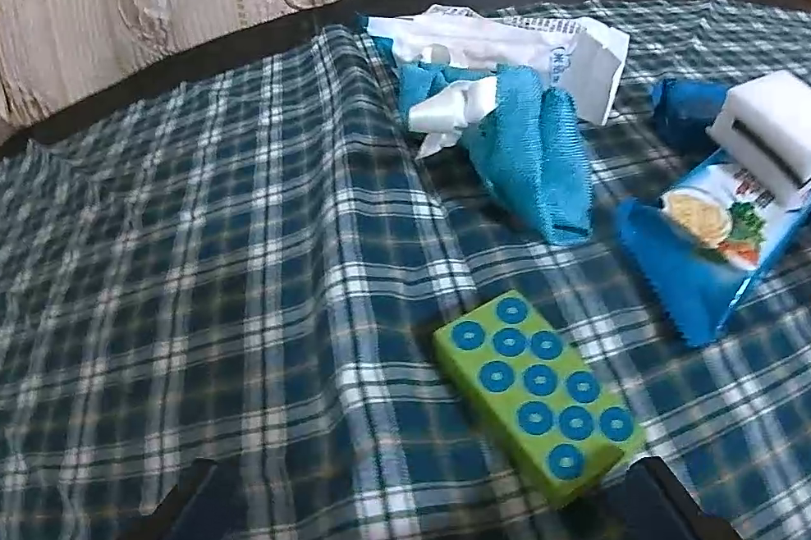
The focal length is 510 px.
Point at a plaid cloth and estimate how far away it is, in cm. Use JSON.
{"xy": [229, 270], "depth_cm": 18.9}
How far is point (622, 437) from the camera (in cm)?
11.6
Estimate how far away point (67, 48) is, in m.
0.312
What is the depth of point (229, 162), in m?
0.238
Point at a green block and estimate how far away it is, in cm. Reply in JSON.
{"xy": [561, 425], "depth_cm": 12.1}
